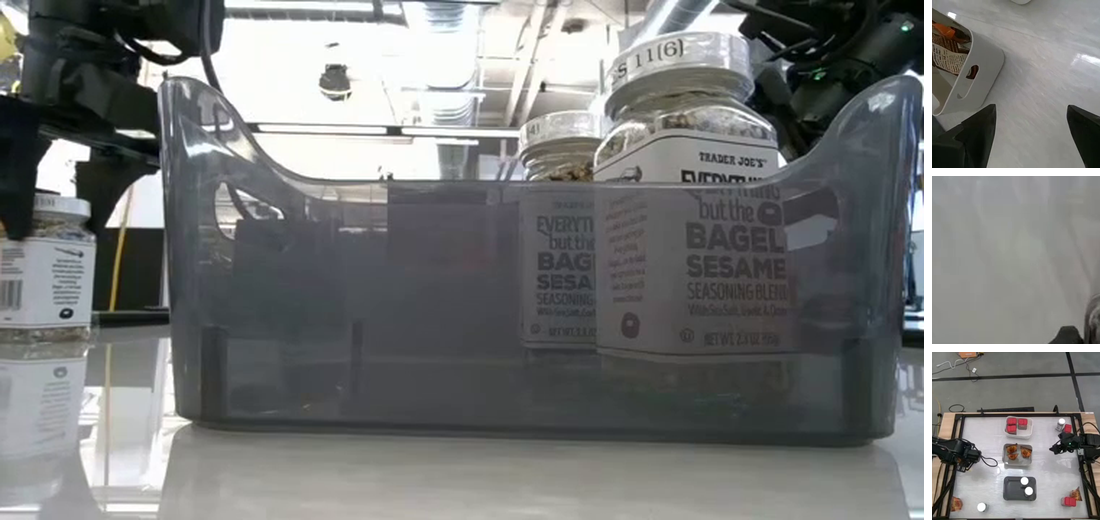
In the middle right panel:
Q: distance camera the spot at column 1067, row 195
Give it in m. Tell me briefly.
A: 0.173 m, roughly.
Q: Give the depth of the spot at column 1079, row 292 relative to the camera. Give it in m. Tell me briefly.
A: I'd estimate 0.190 m.
Q: Tell me the distance from the viewpoint to the spot at column 1004, row 294. Give it in m. Tell me briefly.
A: About 0.203 m.
Q: Length of the straight line joining the spot at column 1004, row 294 and the spot at column 1046, row 301? Give it in m. Tell me briefly.
A: About 0.022 m.
Q: The spot at column 1092, row 312 and the spot at column 1046, row 301: which of them is farther from the lens? Tell me briefly.
A: My answer is the spot at column 1046, row 301.
